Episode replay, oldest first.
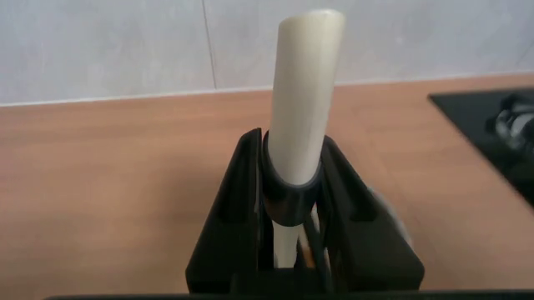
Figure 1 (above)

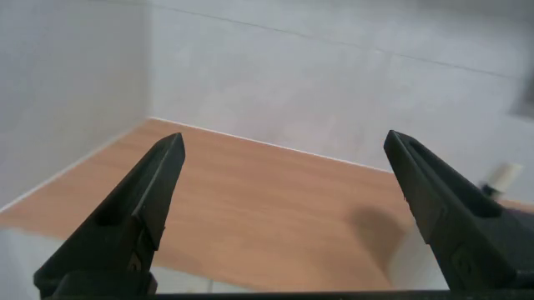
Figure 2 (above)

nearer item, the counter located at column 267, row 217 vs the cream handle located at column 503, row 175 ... The counter.
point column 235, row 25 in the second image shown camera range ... 857 mm.
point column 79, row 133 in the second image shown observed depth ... 719 mm.
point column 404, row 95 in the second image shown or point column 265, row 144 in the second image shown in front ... Point column 404, row 95 in the second image shown.
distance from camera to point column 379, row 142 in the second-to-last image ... 526 mm.
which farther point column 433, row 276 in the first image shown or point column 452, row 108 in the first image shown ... Point column 452, row 108 in the first image shown.
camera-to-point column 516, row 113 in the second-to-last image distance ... 563 mm.
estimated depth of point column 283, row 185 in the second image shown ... 824 mm.
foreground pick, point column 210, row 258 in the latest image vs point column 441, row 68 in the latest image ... Point column 210, row 258 in the latest image.
